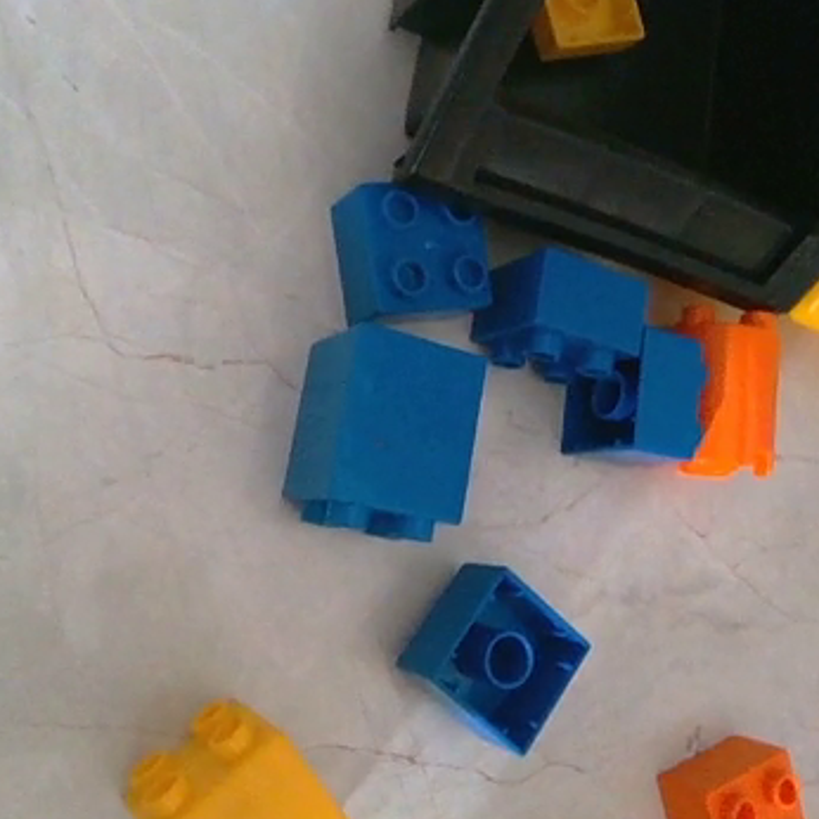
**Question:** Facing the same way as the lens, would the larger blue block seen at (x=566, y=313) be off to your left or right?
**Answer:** right

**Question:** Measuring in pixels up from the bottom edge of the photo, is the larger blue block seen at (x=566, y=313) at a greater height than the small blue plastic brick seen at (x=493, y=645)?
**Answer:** yes

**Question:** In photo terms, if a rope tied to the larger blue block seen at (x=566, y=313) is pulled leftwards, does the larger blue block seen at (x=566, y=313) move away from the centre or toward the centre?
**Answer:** toward the centre

